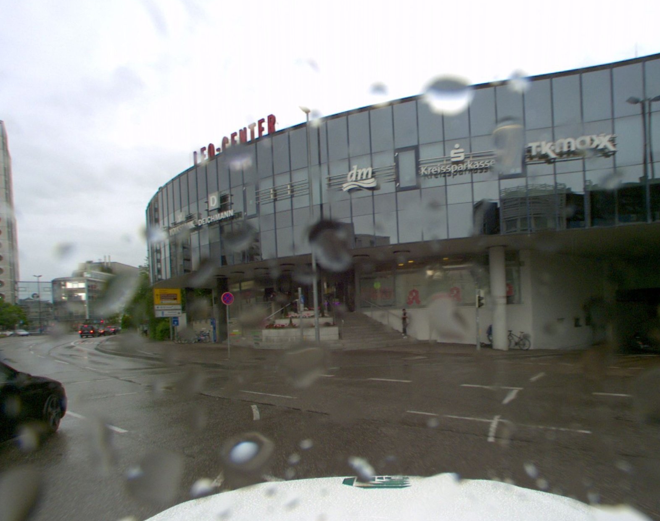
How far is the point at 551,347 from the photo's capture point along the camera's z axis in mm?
23013

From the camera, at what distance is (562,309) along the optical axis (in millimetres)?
24242

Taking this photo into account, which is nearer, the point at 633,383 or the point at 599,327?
the point at 633,383

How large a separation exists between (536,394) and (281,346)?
16.0m

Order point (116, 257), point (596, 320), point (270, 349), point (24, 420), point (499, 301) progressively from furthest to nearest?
point (116, 257) → point (596, 320) → point (270, 349) → point (499, 301) → point (24, 420)

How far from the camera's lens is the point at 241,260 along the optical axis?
20.8m

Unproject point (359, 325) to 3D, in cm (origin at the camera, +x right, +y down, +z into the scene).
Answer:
(183, 393, 2441)

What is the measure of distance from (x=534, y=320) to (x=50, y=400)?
22345 mm

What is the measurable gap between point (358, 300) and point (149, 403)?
84.8 ft

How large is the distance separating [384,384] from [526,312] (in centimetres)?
1539

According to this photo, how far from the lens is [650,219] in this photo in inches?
642

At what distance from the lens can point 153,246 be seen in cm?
4178

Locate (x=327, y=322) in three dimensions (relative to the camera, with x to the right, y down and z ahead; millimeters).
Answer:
(-94, 3505, 23253)

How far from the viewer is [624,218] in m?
16.8

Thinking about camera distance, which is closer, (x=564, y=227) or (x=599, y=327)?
(x=564, y=227)

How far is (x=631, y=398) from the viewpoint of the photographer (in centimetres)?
698

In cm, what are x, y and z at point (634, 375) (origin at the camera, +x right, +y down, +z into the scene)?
(856, 314, 1033)

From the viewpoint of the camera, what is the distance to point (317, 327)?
2094 cm

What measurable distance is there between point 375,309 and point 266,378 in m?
14.0

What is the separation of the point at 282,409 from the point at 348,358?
34.7ft

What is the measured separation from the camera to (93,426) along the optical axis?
22.7 ft

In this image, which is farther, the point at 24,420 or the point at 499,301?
the point at 499,301

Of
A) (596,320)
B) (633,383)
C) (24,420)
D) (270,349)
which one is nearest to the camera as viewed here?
(24,420)
